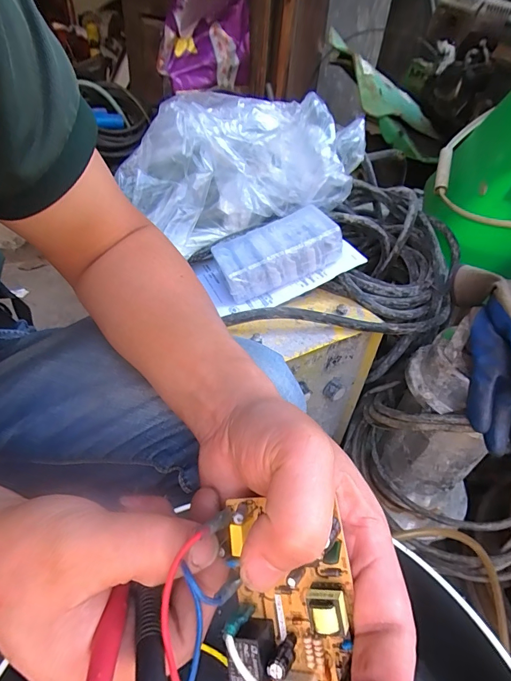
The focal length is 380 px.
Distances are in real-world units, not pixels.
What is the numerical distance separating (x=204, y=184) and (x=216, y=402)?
34.6 centimetres

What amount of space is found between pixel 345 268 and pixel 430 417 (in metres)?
0.21

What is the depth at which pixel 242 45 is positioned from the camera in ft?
5.21

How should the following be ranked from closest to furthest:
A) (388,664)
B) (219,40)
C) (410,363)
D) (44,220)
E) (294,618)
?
(388,664)
(294,618)
(44,220)
(410,363)
(219,40)

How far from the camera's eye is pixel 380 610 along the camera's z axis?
141mm

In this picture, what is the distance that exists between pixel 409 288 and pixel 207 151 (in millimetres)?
319

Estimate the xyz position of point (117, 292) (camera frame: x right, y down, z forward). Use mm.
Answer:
(-101, -35, 277)

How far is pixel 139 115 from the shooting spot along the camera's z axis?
4.514ft

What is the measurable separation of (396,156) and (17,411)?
2.863 ft

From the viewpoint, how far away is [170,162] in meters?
0.48

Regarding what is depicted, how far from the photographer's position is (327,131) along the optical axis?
486mm

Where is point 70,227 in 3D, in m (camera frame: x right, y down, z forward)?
(-0.133, -0.081, 0.272)

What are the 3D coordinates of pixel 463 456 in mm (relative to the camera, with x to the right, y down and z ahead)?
(255, 142, 464)

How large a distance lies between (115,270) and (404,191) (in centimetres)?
48.2

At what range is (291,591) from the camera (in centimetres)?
16.0

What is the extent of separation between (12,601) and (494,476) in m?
0.77

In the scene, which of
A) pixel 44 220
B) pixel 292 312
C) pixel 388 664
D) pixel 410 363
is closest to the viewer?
pixel 388 664

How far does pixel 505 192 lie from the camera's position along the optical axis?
0.49 m

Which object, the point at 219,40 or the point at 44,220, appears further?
the point at 219,40

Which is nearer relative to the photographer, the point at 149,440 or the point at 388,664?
the point at 388,664

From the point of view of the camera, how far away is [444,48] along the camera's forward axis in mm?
880

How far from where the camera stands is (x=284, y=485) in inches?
5.47
